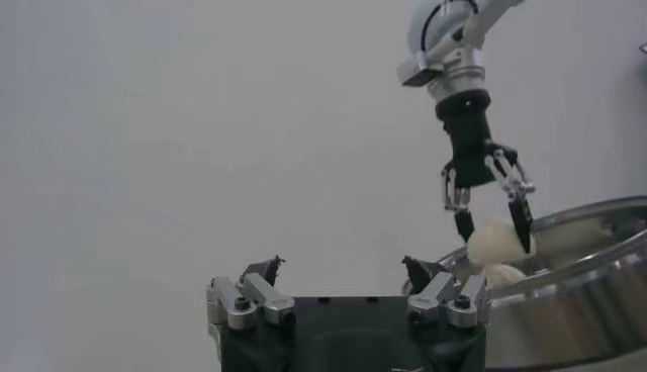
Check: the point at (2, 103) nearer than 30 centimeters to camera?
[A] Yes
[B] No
B

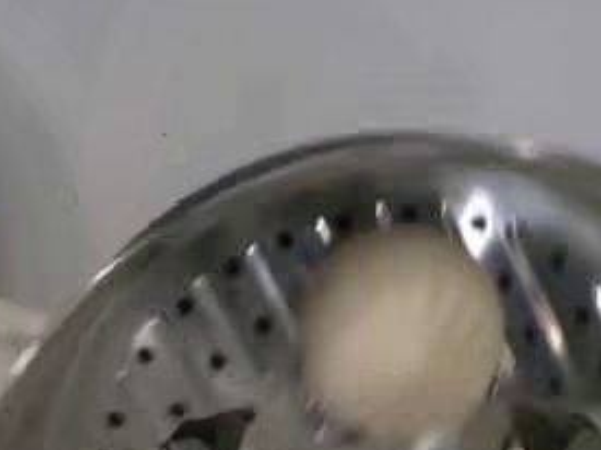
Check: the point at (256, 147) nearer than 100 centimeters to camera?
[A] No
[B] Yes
B

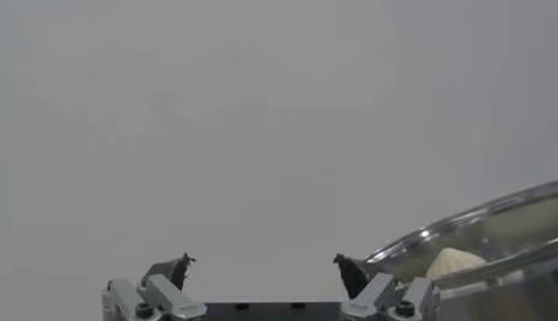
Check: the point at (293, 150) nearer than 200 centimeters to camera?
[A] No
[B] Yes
B

